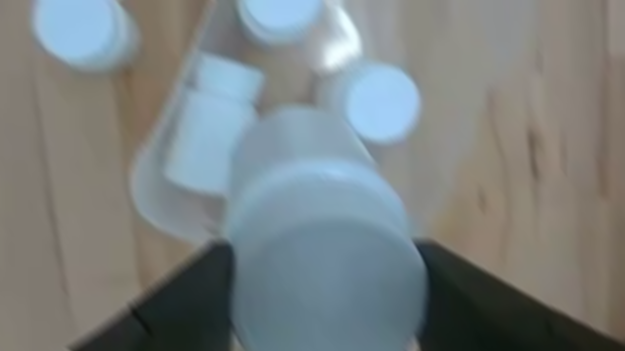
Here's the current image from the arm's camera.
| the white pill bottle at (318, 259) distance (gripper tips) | 16 millimetres |
